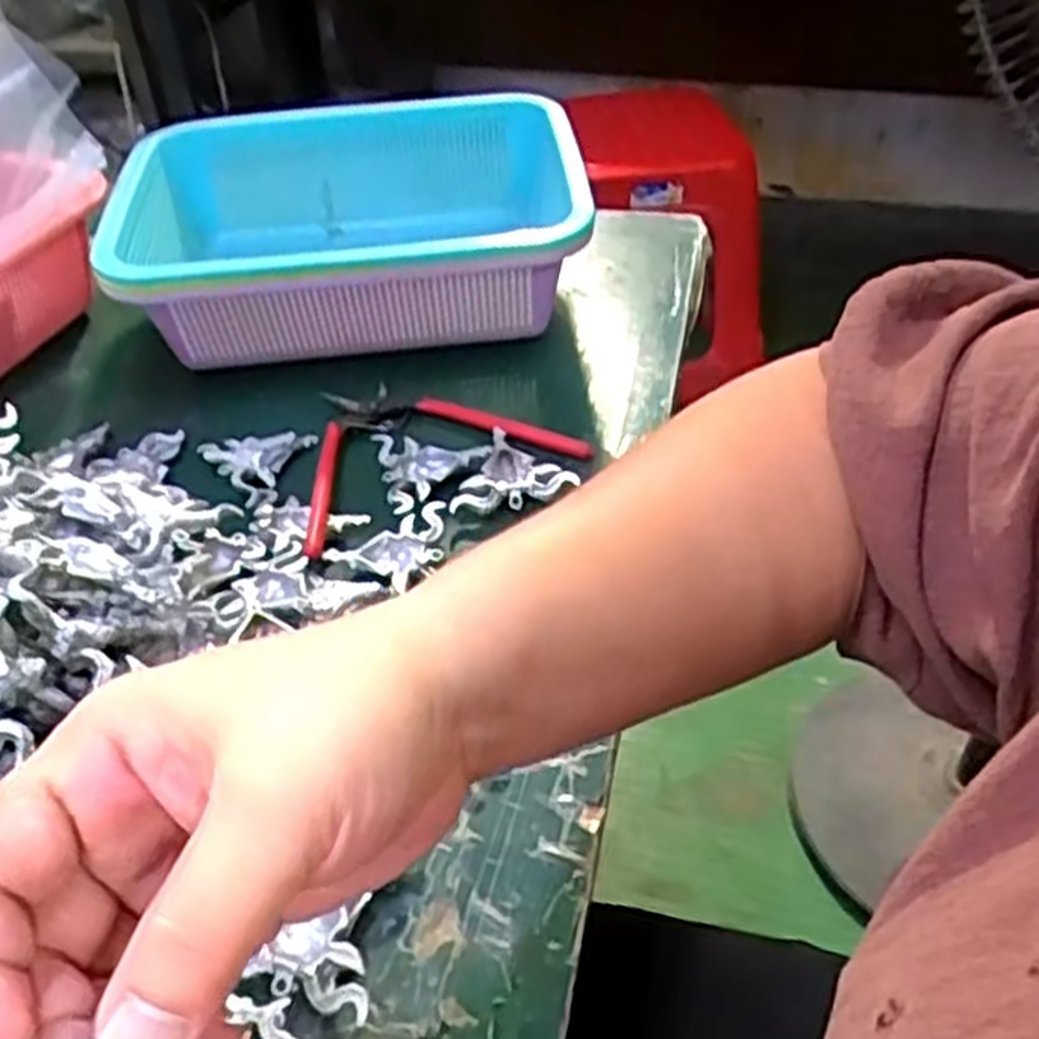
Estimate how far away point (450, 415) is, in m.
0.522
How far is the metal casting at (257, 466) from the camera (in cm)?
51.4
